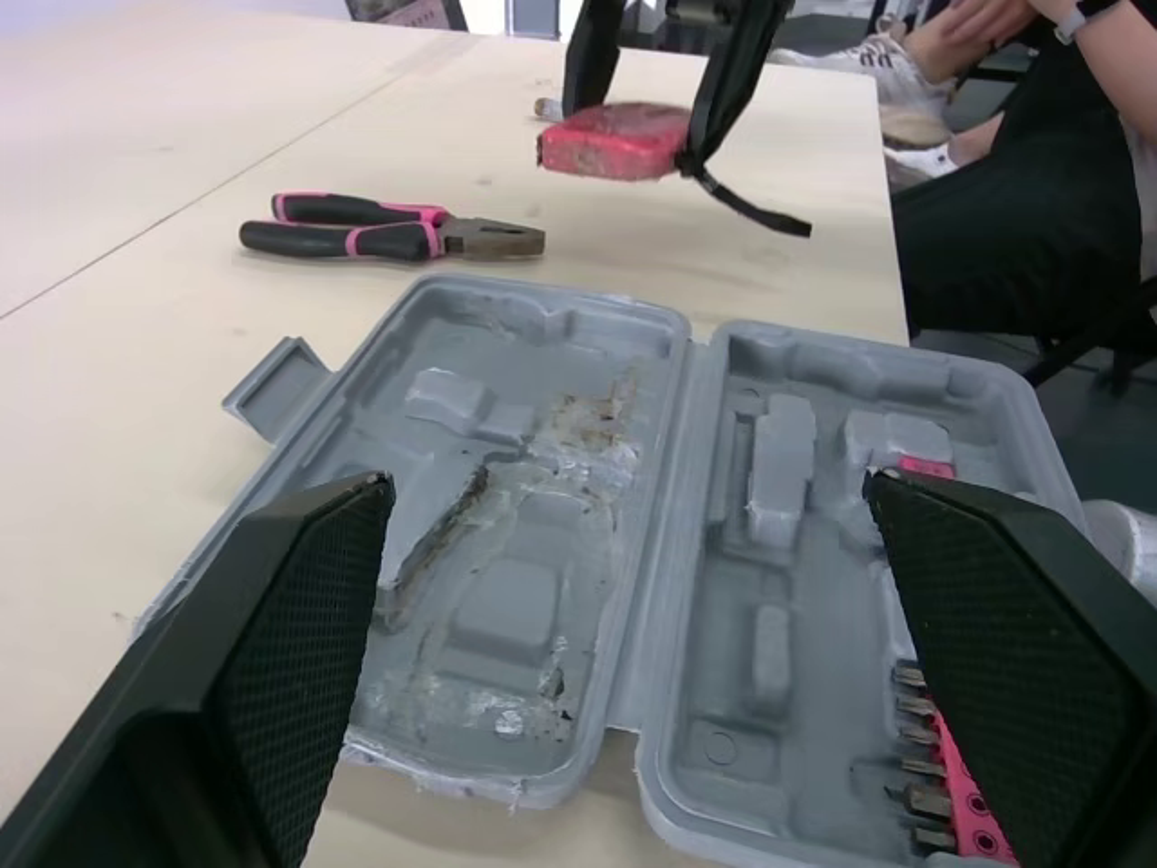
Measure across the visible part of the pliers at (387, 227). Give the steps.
Physical size ≈ 15.4 cm
Edges: (245, 222), (543, 233)
Apparent size = √((543 − 245)² + (233 − 222)²) = 298 px
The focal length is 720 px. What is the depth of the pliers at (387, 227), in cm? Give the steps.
Distance from the camera = focal length × physical size / apparent size = 720 × 15.4 / 298 = 37.2 cm
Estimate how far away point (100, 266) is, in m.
0.35
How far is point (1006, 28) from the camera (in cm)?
93.8
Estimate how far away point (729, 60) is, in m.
0.27
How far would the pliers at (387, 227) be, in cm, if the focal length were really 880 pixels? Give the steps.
Distance from the camera = focal length × physical size / apparent size = 880 × 15.4 / 298 = 45.5 cm
